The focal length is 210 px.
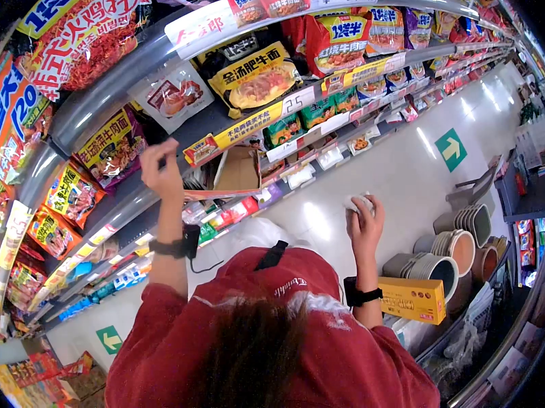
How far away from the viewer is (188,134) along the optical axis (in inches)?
15.28

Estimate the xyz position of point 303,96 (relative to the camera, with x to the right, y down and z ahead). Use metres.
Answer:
(0.066, -0.223, 0.390)

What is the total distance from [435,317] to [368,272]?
681 millimetres

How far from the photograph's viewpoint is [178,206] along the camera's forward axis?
33.3cm

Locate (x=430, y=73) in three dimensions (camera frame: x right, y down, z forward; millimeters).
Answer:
(791, -630, 651)

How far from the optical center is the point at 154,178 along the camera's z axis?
282mm

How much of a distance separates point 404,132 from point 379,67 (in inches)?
42.27

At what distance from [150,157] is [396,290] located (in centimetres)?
112.2

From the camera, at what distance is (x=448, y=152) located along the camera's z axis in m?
1.302

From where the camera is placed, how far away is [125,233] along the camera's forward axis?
24.35 inches

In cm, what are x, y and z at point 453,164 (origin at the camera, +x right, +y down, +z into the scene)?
(156.6, -33.4, 127.5)

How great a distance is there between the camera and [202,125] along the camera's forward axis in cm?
38.8

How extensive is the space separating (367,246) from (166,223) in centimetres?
37.8

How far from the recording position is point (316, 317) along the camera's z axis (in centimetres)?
21.5

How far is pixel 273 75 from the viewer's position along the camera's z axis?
0.333m

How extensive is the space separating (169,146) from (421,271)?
3.689 ft

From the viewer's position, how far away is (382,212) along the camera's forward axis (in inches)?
15.46
